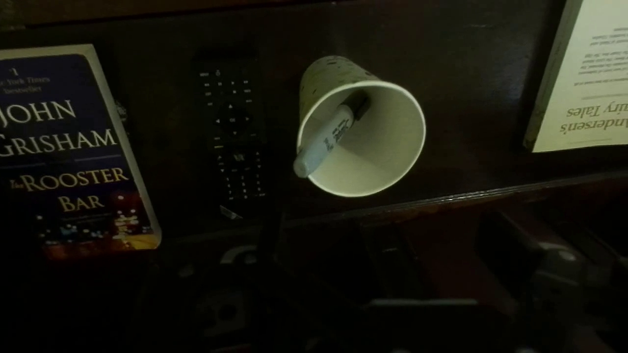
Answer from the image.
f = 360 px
Question: Would you mind estimating how wide the black remote is? (in millimeters)
Answer: roughly 51 mm

Question: Need depth of the black remote from the camera. (in millimeters)
Answer: roughly 290 mm

